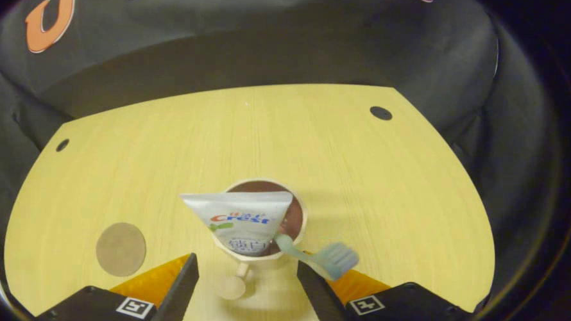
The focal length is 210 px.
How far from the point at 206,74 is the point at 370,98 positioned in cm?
40.3

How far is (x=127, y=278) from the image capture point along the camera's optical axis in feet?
0.535

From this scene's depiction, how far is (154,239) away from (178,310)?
0.589 ft

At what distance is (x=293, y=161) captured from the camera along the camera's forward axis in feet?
1.036

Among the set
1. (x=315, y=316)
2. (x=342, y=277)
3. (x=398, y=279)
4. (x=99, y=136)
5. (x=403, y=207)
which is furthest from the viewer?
(x=99, y=136)

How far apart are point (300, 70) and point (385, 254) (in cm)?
45.3

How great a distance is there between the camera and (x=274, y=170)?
302 mm

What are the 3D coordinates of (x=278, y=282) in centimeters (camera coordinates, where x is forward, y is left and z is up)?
(19.4, 0.1, -15.6)

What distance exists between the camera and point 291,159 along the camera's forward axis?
0.320 meters

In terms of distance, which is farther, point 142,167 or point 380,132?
point 380,132

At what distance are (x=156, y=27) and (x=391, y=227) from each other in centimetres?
58.3

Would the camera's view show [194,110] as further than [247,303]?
Yes

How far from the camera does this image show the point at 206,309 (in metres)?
0.161

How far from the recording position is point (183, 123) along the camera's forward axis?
0.374m

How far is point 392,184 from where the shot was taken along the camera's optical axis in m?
0.295

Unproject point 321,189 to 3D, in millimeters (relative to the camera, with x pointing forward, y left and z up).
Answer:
(284, -52, -46)

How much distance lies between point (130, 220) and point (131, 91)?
0.395 m

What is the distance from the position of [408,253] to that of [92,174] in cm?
56.5

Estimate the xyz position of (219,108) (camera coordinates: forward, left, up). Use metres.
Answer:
(0.410, 0.138, 0.128)

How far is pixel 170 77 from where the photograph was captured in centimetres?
39.6

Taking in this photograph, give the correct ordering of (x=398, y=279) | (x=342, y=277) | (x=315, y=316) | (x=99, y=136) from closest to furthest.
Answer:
(x=342, y=277) < (x=315, y=316) < (x=398, y=279) < (x=99, y=136)

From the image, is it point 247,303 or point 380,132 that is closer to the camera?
point 247,303

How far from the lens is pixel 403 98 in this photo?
1.610ft
